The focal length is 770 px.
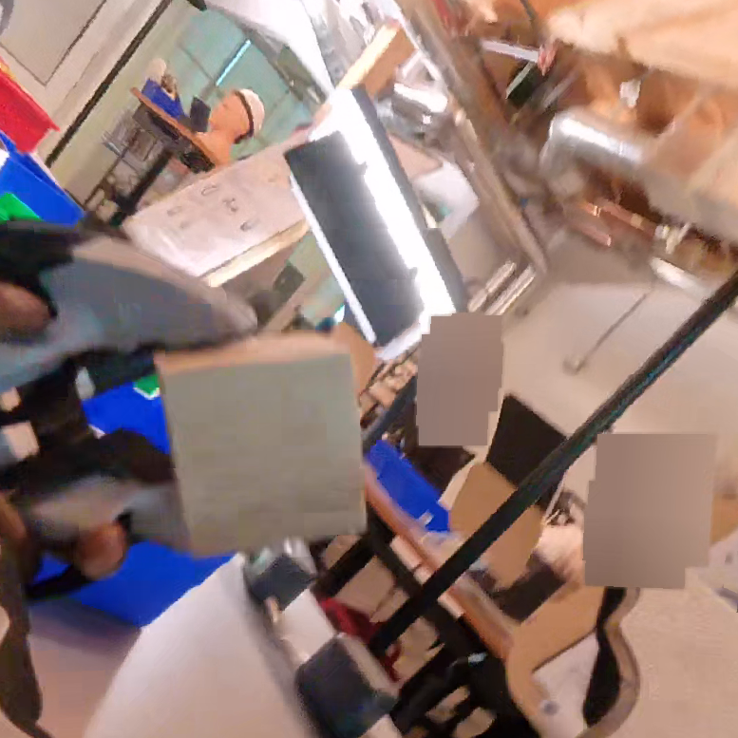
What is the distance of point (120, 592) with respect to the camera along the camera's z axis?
0.478 metres

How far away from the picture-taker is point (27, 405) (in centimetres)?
22.9

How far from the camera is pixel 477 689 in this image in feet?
6.109

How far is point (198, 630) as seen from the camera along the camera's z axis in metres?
0.571

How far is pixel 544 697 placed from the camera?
52.7cm

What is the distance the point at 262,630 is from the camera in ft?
2.215
